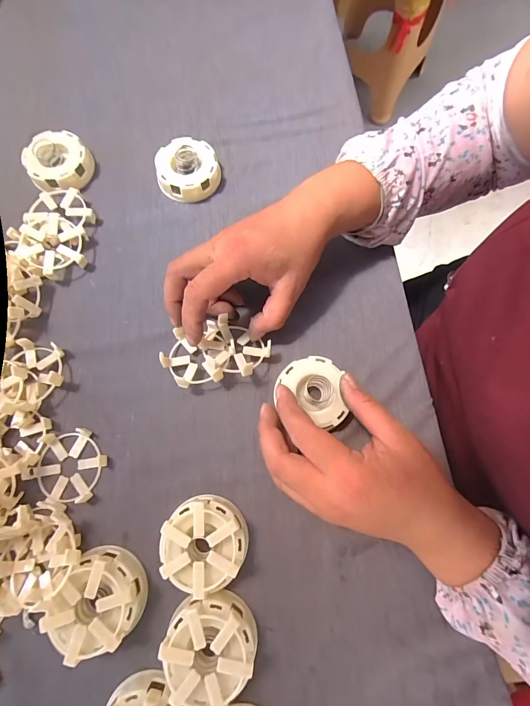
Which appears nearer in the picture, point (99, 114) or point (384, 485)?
point (384, 485)

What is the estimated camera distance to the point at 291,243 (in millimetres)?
267

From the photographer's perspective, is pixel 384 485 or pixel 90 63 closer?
pixel 384 485

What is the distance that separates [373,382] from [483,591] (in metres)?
0.16

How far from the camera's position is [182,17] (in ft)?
1.38

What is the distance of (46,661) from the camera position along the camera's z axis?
257 mm

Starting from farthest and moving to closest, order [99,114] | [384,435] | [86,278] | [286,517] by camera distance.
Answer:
[99,114] > [86,278] > [286,517] > [384,435]

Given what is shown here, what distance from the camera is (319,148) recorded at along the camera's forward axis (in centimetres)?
38.2

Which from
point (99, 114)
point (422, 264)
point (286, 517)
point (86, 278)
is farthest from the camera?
point (422, 264)

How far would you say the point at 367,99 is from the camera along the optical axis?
1.19 meters

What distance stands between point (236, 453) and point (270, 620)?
0.13 m

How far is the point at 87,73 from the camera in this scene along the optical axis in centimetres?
40.3

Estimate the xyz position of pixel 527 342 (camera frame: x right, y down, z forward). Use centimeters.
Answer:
(16.3, -0.6, 21.3)

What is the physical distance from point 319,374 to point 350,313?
77mm

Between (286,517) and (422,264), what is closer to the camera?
(286,517)

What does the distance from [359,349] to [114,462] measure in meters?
0.24

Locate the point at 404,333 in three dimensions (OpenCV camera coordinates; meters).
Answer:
(0.135, -0.019, 0.331)

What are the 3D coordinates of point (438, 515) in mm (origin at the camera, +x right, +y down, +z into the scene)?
(114, 107, 227)

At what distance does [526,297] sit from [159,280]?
0.30 metres

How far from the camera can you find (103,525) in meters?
0.28

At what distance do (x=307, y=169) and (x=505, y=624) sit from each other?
418 millimetres

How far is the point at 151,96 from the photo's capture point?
0.39 m

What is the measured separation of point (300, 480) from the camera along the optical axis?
0.24 metres
